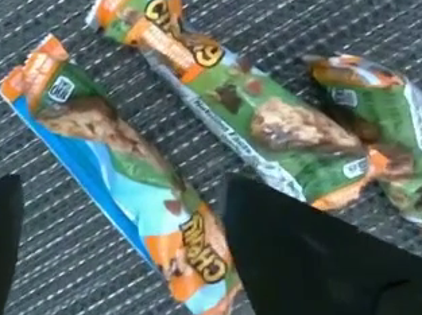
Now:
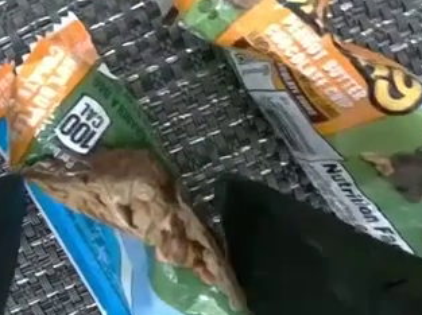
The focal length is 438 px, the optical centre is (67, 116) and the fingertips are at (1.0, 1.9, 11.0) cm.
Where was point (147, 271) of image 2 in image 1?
[110, 160]
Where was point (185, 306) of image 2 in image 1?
[133, 175]
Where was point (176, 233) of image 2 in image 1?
[118, 135]
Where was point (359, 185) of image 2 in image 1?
[212, 110]
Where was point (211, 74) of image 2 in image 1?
[132, 60]
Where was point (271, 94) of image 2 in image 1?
[159, 67]
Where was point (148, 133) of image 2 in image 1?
[97, 90]
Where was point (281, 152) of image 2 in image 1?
[179, 101]
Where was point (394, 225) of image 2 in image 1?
[234, 129]
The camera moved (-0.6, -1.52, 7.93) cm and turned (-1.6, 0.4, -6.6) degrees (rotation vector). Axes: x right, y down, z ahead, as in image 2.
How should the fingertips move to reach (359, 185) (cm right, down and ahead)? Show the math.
In image 1: (212, 110)
Lens distortion: small
Without the rotation = (212, 110) rotated by (1.6, -0.4, 6.6) degrees = (209, 114)
Shift in x = 209 − 359 = -150 px
Pixels from centre = 209 − 67 = 142 px
Depth = (focal length × move right − pixels from centre × move ahead) ÷ shift = (438 × (-0.6) − 142 × 7.93) ÷ (-150) = (-262.8 − 1126.06) ÷ (-150) = -1388.86 ÷ (-150) = 9.3 cm
Right of the camera = (x − centre x) × depth ÷ focal length = (359 − 67) × 9.3 ÷ 438 = 6.2 cm
Down from the camera = (y − centre y) × depth ÷ focal length = (185 − 116) × 9.3 ÷ 438 = 1.5 cm
From the fingertips = (right, down, depth) − fingertips = (6.2, 1.5, 9.3) − (1.0, 1.9, 11.0) = (5.2, -0.4, -1.7) cm
Between the fingers? no
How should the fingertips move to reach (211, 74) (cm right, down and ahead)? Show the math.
In image 1: (132, 60)
Lens distortion: small
Without the rotation = (132, 60) rotated by (1.6, -0.4, 6.6) degrees = (136, 55)
Shift in x = 136 − 211 = -75 px
Pixels from centre = 136 − 67 = 69 px
Depth = (focal length × move right − pixels from centre × move ahead) ÷ shift = (438 × (-0.6) − 69 × 7.93) ÷ (-75) = (-262.8 − 547.17) ÷ (-75) = -809.97 ÷ (-75) = 10.8 cm
Right of the camera = (x − centre x) × depth ÷ focal length = (211 − 67) × 10.8 ÷ 438 = 3.6 cm
Down from the camera = (y − centre y) × depth ÷ focal length = (74 − 116) × 10.8 ÷ 438 = -1.0 cm
From the fingertips = (right, down, depth) − fingertips = (3.6, -1.0, 10.8) − (1.0, 1.9, 11.0) = (2.6, -2.9, -0.2) cm
Between the fingers? no
